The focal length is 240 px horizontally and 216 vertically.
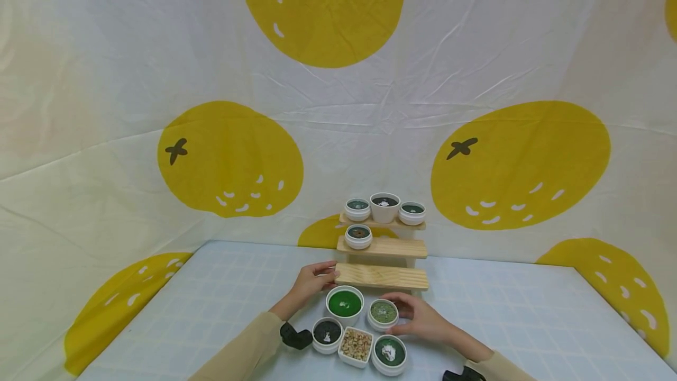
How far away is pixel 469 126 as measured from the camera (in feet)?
1.56

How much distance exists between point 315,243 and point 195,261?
1.038 ft

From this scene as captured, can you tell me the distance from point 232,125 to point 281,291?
426mm

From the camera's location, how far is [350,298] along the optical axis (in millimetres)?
499

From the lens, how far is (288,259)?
25.81 inches

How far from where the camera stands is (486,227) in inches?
23.48

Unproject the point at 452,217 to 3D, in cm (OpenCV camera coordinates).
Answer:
(27.3, 7.4, 59.1)

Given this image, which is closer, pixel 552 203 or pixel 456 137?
pixel 456 137

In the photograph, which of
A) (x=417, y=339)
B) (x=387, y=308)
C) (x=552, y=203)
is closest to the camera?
(x=417, y=339)

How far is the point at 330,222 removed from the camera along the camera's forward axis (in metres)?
0.65

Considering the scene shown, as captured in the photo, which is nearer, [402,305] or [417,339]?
[417,339]

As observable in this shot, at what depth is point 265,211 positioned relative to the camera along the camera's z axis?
2.108 feet

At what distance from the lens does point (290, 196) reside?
0.62 meters

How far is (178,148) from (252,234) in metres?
0.31

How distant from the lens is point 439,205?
0.58 m

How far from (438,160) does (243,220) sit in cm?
51.9

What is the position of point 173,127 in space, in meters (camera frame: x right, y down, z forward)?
(-0.337, -0.140, 0.498)

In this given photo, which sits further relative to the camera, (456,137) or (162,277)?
(162,277)

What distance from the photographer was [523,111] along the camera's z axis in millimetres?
443

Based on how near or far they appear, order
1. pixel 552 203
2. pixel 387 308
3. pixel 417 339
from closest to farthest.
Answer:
pixel 417 339 → pixel 387 308 → pixel 552 203

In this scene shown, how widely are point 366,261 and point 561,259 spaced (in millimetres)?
492

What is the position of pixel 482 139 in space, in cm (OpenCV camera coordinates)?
(28.2, -10.9, 48.5)

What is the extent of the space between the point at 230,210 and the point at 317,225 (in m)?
0.23
